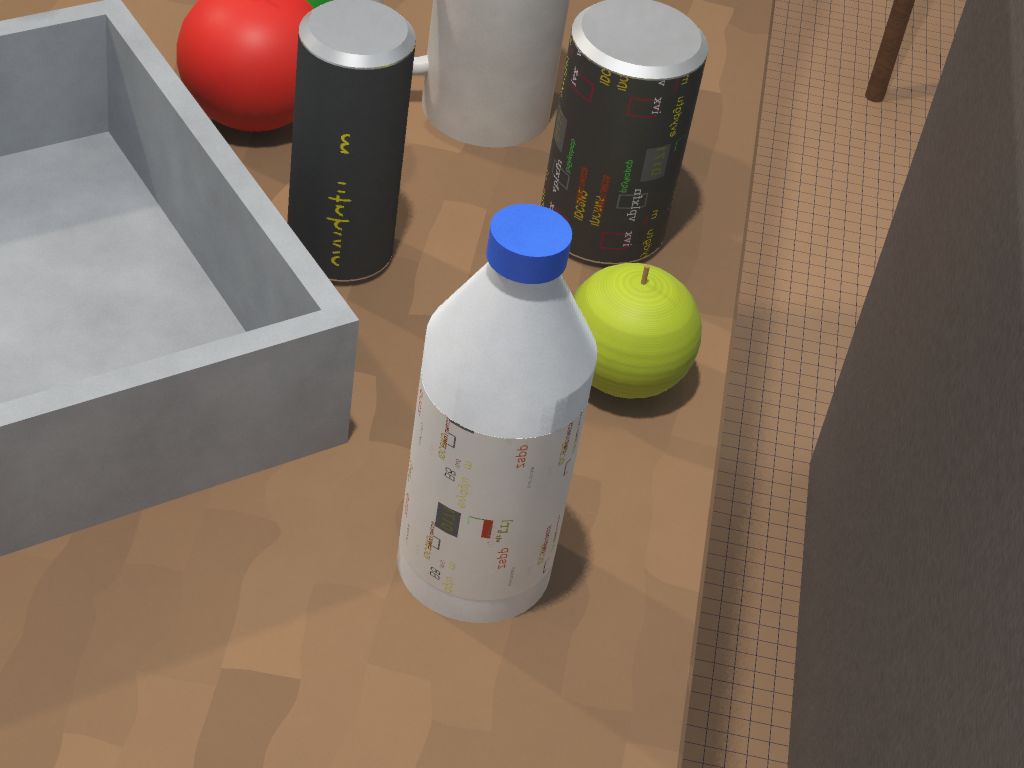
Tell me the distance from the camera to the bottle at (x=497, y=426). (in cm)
Roughly 72.1 centimetres from the viewpoint.

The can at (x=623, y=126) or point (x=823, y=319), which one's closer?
the can at (x=623, y=126)

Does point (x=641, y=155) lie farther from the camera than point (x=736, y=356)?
No

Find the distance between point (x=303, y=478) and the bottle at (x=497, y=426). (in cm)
My estimate is 15.5 centimetres.

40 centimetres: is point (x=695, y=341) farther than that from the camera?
Yes

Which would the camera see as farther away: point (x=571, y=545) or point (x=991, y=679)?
Point (x=991, y=679) is further away.

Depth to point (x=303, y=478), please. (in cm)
Around 84.7 centimetres.

